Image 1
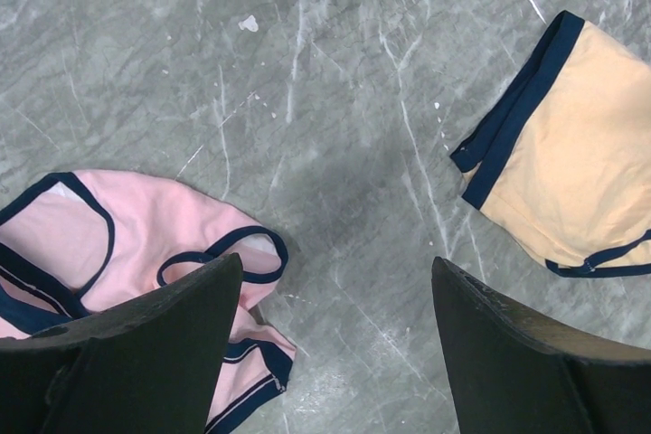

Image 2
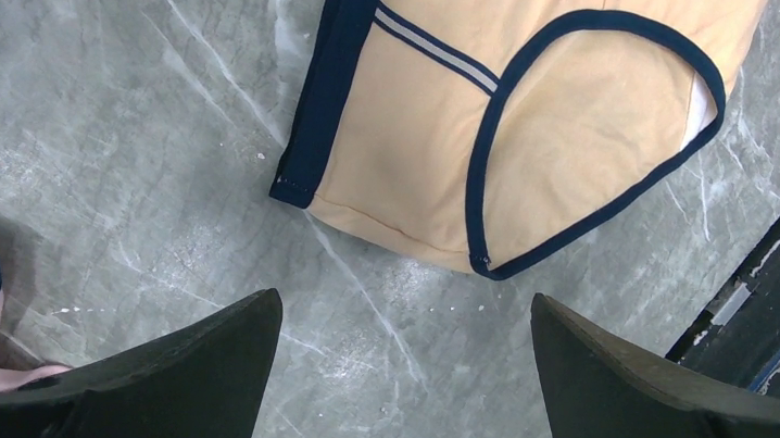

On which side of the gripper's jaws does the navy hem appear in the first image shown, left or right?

Right

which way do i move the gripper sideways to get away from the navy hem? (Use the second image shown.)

Left

